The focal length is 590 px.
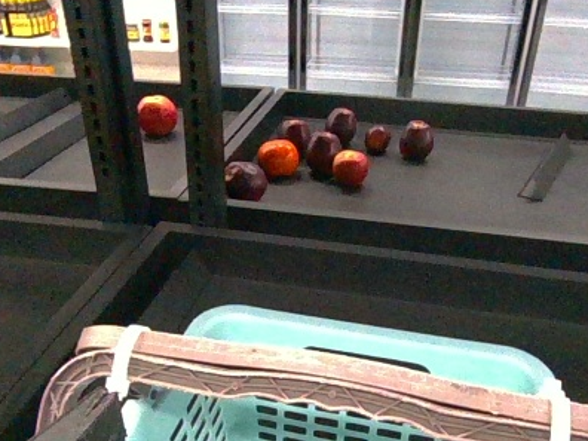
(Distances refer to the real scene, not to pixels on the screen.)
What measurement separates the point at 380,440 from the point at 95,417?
43.1cm

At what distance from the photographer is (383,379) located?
0.837 ft

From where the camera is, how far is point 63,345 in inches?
25.12

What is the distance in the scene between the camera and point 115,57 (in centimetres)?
85.3

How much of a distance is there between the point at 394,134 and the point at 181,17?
88.8cm

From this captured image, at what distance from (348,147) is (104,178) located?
0.680 m

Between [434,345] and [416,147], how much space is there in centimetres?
95.9

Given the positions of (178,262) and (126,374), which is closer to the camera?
(126,374)

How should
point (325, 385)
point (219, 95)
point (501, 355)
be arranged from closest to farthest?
point (325, 385)
point (501, 355)
point (219, 95)

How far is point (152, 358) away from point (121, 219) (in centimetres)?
68.7

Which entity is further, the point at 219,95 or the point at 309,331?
the point at 219,95

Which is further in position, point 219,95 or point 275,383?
point 219,95

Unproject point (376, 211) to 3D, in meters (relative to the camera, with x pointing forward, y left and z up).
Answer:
(1.114, -0.154, 0.015)

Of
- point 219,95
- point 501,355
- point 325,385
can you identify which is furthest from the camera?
point 219,95

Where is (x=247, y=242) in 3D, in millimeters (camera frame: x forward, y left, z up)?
(864, 67, -33)

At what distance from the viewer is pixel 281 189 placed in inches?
47.22

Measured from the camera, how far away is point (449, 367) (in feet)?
1.468

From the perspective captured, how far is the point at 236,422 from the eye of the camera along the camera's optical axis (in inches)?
19.41

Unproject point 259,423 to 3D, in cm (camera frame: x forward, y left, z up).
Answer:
(49.6, 3.0, -17.5)

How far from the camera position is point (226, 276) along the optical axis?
895 millimetres

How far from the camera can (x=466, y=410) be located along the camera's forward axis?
0.812 feet

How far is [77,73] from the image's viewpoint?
0.837m

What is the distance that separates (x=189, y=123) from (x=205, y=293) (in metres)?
0.239
